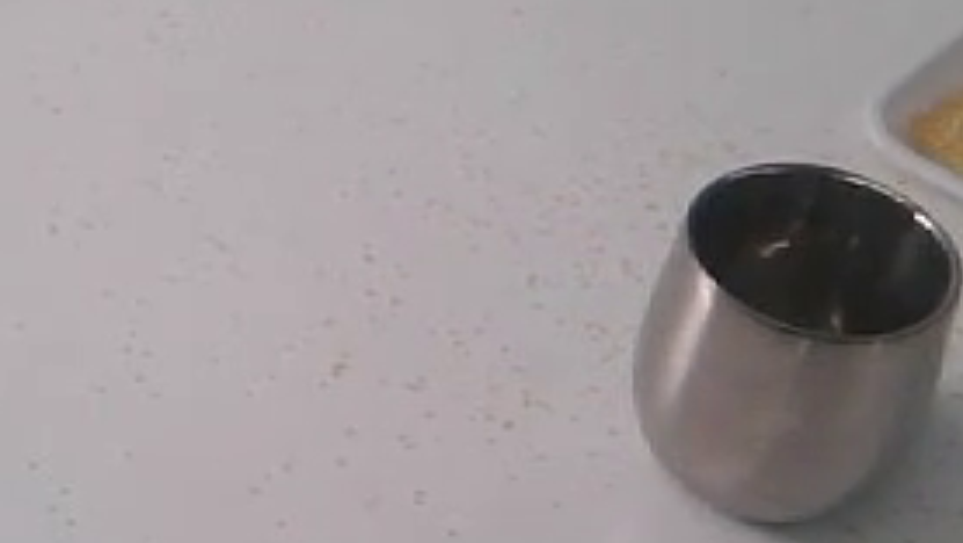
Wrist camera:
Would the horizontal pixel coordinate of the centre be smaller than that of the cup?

yes

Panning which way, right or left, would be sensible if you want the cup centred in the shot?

right

